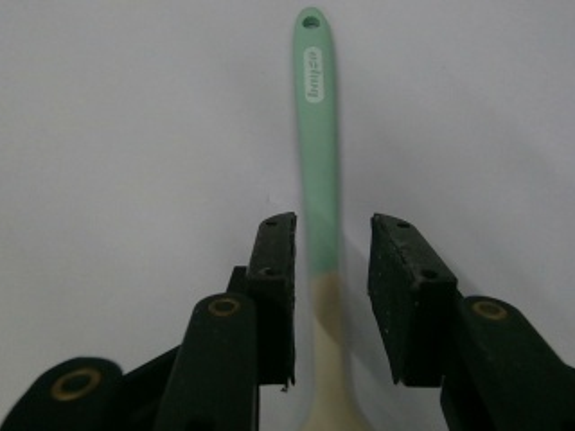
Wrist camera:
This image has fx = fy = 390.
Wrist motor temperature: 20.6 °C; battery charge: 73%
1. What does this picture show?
It shows a green and beige utensil lying on a pale surface between two black gripper jaws.
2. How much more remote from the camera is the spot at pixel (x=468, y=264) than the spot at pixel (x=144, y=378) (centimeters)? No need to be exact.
7
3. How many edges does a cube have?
12 edges
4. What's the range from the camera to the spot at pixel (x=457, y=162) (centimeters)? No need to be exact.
15
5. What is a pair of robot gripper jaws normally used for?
They are used for grasping and holding objects.
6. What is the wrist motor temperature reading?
20.6 °C
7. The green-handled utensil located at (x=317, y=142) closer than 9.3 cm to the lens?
No
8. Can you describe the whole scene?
A long, slim utensil with a mint-green handle and a beige lower part lies on a plain, pale surface. The handle has a hole at its end and a small white label with lettering. Two black gripper jaws reach in from the bottom, one on either side of the utensil.
